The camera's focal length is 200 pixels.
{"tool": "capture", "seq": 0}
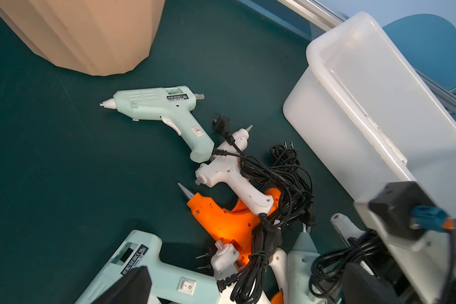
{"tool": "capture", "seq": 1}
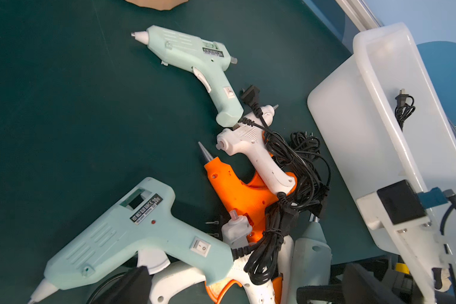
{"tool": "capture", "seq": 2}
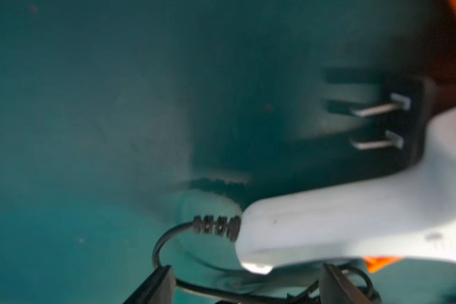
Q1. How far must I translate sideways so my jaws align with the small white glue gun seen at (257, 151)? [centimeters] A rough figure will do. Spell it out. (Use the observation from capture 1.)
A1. one centimetre to the right

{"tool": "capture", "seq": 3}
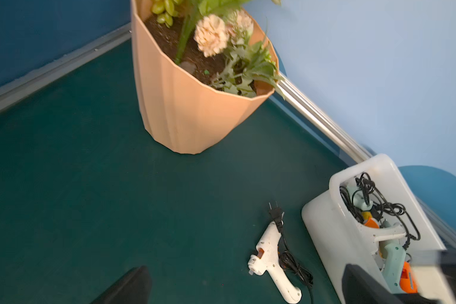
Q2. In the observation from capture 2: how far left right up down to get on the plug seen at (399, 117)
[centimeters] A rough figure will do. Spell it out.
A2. five centimetres to the right and seven centimetres up

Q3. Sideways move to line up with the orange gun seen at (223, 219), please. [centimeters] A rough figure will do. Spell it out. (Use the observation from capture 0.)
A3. three centimetres to the left

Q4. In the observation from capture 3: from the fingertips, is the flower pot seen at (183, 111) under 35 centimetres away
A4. yep

